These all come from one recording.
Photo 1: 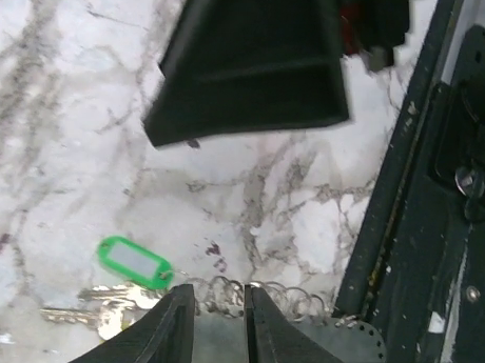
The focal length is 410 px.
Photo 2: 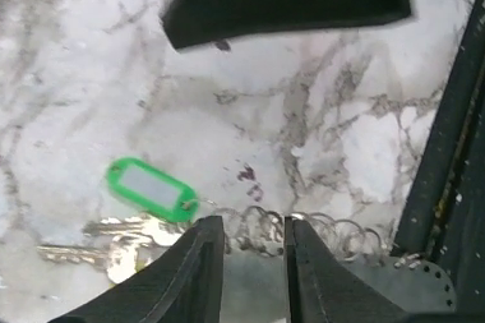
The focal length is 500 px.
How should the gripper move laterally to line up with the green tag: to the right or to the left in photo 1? left
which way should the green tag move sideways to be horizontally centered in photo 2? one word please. right
